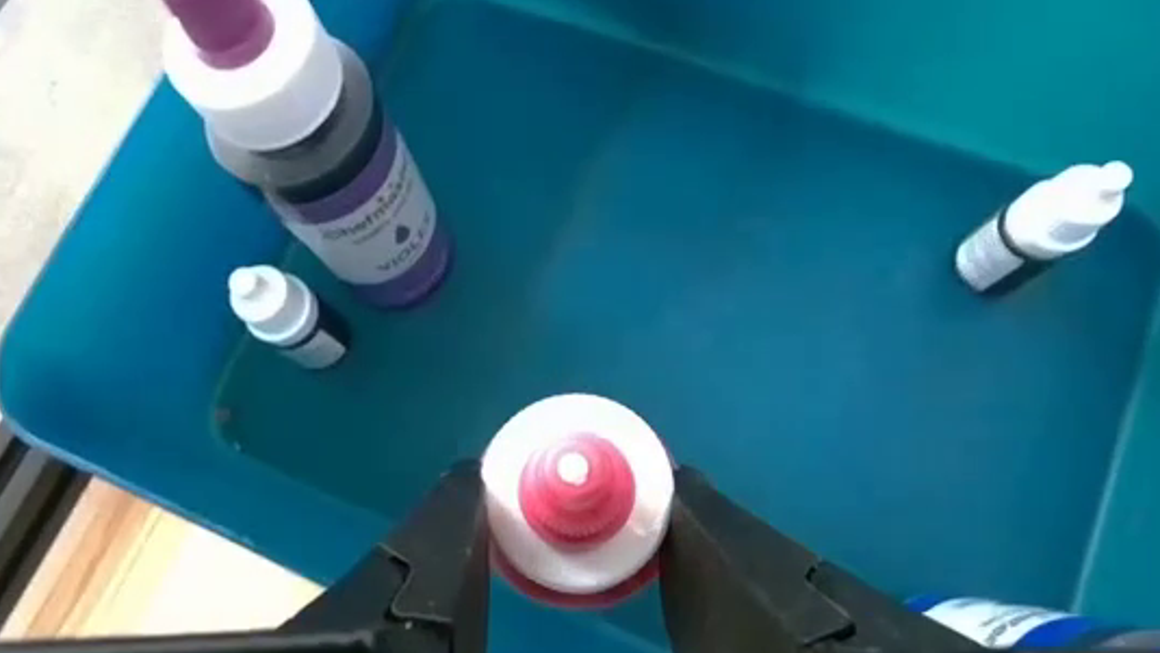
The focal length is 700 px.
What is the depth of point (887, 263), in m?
0.199
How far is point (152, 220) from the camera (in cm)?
17.4
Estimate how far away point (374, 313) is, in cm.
20.9
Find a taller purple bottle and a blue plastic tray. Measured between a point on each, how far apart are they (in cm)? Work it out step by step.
Taller purple bottle: at (274, 83), depth ≈ 12.2 cm
Blue plastic tray: at (723, 157), depth ≈ 21.0 cm
Difference across the image ≈ 10.3 cm
Depth difference = 21.0 - 12.2 = 8.8 cm
Total distance = √(difference across the image² + depth difference²) = √(10.3² + 8.8²) = 13.5 cm
